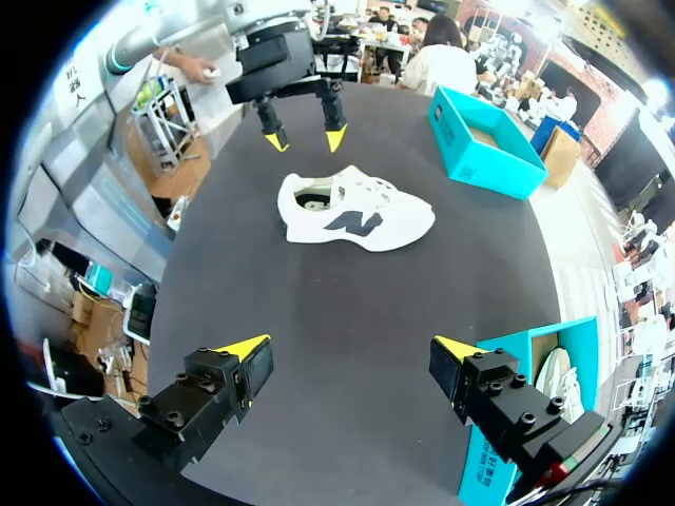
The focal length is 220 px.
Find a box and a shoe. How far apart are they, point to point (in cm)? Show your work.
Box: at (509, 169), depth ≈ 44.1 cm
Shoe: at (357, 208), depth ≈ 33.7 cm
Offset across the image ≈ 43.7 cm
Depth offset = 44.1 - 33.7 = 10.4 cm
Total distance = √(offset across the image² + depth offset²) = √(43.7² + 10.4²) = 44.9 cm
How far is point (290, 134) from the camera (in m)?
0.545
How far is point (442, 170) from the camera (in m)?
0.535
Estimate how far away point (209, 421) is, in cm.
4.4
